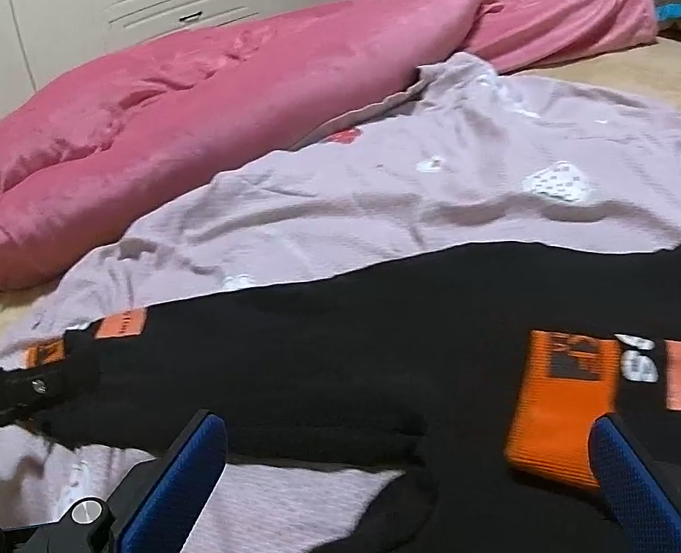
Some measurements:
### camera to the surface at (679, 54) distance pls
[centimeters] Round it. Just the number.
87

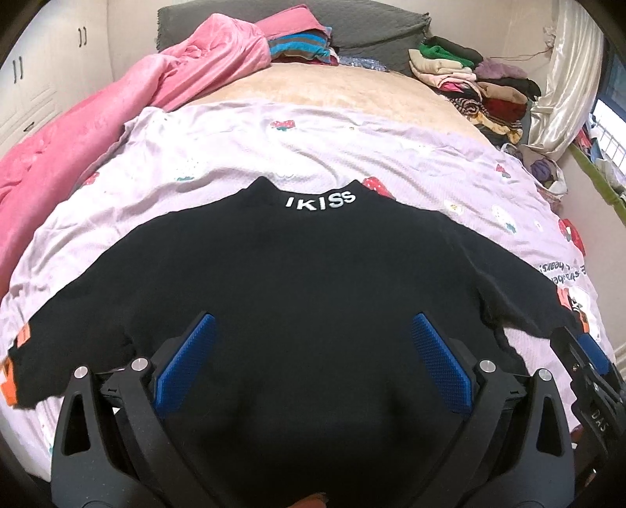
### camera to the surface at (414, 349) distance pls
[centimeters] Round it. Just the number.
20

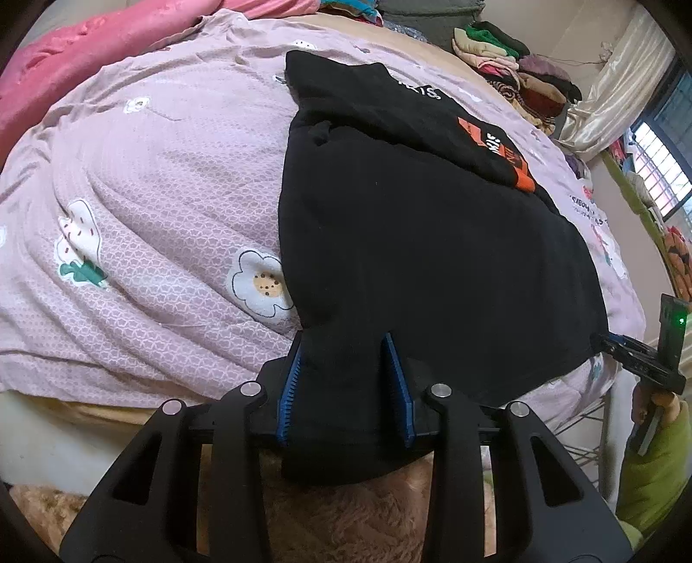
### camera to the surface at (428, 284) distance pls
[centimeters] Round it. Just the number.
15

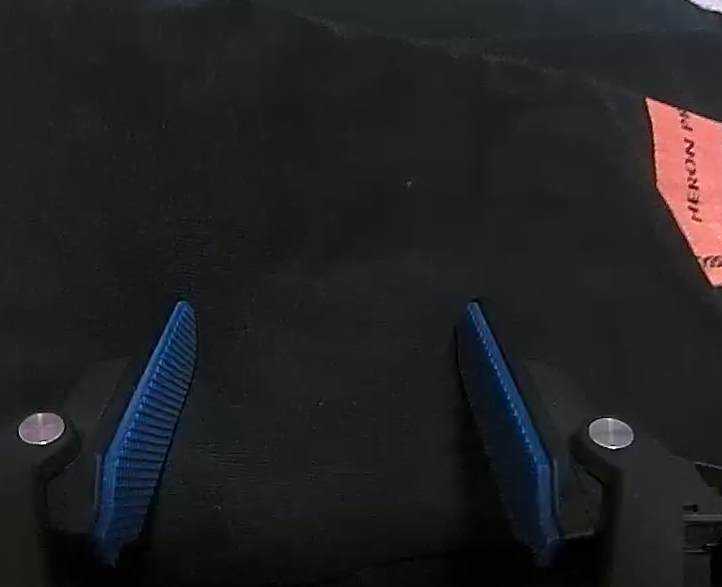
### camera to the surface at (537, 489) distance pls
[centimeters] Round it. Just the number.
7

